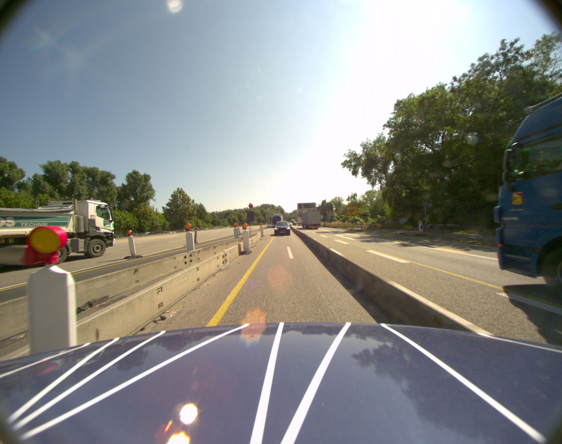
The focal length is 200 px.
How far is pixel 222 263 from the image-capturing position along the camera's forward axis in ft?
22.3

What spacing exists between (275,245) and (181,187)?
1988 inches

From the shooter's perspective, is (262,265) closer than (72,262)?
Yes

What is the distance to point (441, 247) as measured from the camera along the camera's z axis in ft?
36.0

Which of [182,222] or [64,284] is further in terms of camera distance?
[182,222]

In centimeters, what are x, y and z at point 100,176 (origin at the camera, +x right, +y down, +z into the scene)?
(-5729, -1499, 6216)

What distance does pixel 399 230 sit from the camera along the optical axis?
26.0 metres

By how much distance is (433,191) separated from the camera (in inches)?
839

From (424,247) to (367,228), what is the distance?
22.7 metres

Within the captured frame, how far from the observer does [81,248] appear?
413 inches

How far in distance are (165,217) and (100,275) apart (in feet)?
165

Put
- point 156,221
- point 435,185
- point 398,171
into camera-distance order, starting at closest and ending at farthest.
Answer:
point 435,185, point 398,171, point 156,221

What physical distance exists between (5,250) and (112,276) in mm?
5130

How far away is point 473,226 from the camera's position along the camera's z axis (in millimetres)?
16371

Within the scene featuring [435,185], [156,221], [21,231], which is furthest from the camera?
[156,221]

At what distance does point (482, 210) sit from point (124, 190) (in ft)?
323

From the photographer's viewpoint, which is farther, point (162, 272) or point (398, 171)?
point (398, 171)

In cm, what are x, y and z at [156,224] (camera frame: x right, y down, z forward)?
(-2815, 8, 4420)

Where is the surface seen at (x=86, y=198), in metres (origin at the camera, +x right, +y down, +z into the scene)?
(-56.64, -7.59, 57.24)

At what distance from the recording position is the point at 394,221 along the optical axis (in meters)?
32.4

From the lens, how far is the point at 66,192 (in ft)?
181

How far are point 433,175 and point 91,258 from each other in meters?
31.0

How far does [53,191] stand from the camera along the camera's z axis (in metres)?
50.7
